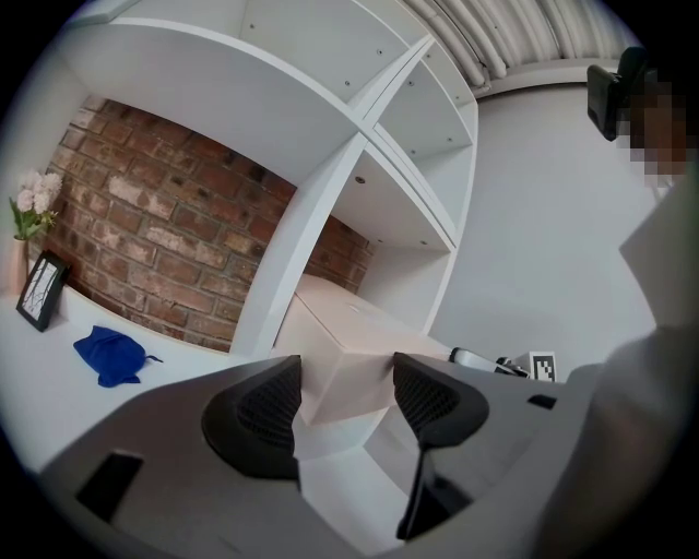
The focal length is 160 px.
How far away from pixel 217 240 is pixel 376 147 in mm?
381

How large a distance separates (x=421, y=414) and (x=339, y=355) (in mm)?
52

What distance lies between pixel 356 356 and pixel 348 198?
0.260 metres

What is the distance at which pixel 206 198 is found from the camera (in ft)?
0.947

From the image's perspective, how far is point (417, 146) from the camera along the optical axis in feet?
1.328

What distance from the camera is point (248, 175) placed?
0.329 metres

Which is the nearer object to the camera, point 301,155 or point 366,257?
point 301,155

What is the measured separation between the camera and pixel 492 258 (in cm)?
49.2

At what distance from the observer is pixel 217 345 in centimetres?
35.4

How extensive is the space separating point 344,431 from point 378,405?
330 mm

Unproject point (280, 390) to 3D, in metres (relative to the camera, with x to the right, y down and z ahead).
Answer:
(-0.034, 0.056, 0.069)

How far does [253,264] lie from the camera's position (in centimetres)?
38.2

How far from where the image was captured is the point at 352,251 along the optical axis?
0.534 m

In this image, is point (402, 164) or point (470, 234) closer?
point (402, 164)

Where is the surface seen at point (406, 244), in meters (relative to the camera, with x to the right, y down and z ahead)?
(0.131, -0.078, 0.356)

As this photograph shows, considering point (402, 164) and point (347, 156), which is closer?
point (347, 156)

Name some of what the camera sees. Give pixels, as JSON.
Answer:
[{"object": "brick wall", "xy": [163, 230]}]

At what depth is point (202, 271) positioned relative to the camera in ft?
1.031
